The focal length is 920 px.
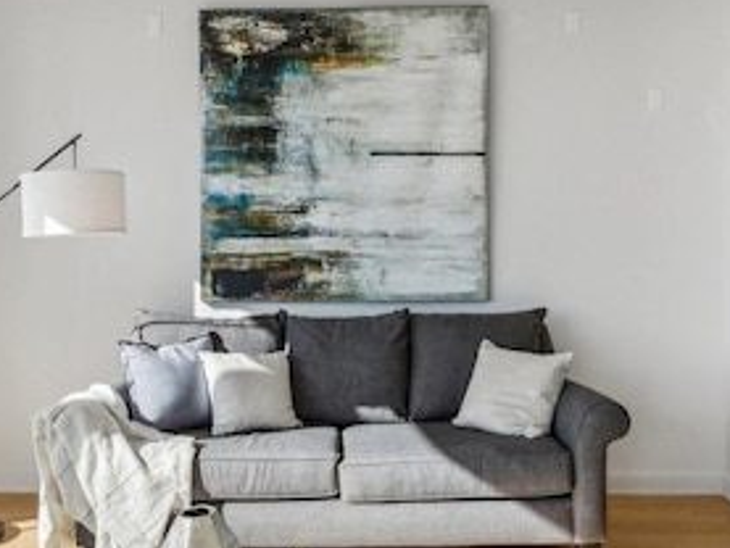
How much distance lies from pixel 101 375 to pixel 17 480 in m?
0.68

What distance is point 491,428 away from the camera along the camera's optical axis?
155 inches

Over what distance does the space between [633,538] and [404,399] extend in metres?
1.16

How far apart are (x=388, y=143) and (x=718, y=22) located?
177 cm

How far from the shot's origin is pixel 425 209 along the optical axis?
4.59 metres

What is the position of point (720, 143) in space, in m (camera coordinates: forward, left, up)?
(4.61, -1.79, 0.66)

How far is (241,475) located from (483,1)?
2621mm

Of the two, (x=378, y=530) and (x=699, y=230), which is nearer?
(x=378, y=530)

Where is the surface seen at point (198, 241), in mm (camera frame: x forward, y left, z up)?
(4656, 841, 171)

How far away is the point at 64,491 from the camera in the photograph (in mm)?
3508

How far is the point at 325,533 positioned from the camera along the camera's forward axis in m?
3.66

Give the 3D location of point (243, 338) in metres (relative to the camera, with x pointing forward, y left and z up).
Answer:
(4.27, 0.56, -0.29)

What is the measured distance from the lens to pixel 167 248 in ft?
15.3

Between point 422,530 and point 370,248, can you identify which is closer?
point 422,530

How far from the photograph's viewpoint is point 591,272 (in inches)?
183

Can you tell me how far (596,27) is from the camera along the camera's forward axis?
15.1 ft

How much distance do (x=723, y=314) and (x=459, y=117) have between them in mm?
1662

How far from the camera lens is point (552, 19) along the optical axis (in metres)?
4.61

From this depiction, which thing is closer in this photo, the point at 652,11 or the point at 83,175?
the point at 83,175

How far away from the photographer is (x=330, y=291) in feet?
15.1

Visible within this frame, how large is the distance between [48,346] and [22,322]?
0.59ft
